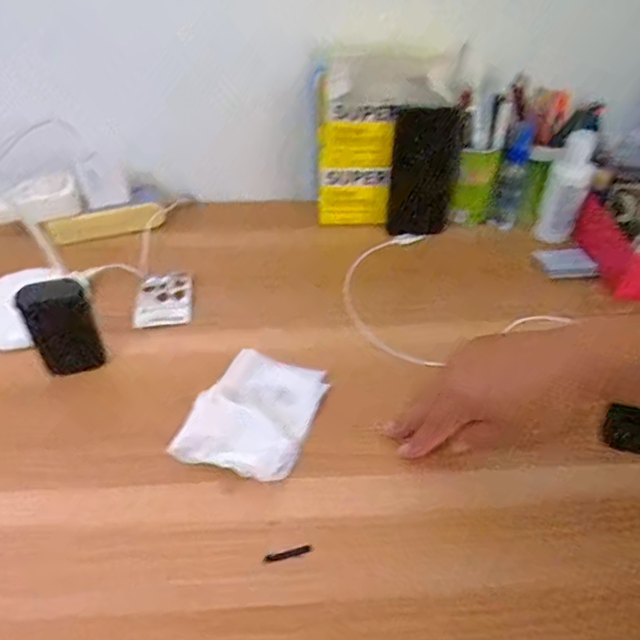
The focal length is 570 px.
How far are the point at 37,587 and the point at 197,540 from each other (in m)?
0.106

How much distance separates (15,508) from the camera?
0.412 meters

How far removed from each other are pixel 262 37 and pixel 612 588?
59.3cm

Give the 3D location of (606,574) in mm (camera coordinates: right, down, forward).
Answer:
(198, 176, 394)

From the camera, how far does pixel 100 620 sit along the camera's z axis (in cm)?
36.5

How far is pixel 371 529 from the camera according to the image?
16.27 inches

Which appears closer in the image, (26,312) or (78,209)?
(26,312)

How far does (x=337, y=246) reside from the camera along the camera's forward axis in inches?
26.93

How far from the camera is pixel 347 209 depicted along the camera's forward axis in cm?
68.1

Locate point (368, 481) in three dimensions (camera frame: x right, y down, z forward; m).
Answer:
(0.038, 0.125, 0.442)

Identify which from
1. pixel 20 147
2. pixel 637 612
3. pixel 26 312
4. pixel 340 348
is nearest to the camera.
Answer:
pixel 637 612

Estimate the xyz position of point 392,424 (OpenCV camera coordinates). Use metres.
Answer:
(0.061, 0.087, 0.478)

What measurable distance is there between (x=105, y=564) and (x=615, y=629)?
33.8 cm

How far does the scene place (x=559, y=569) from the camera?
0.395m

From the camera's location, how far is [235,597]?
0.377m

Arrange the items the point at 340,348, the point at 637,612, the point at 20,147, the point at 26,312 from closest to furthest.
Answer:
the point at 637,612 < the point at 26,312 < the point at 340,348 < the point at 20,147

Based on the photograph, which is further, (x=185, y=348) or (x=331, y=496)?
(x=185, y=348)

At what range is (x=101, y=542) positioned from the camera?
398mm

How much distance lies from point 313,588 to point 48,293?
0.312m

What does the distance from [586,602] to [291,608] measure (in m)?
0.196

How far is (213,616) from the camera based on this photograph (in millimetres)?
367

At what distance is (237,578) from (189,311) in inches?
10.79
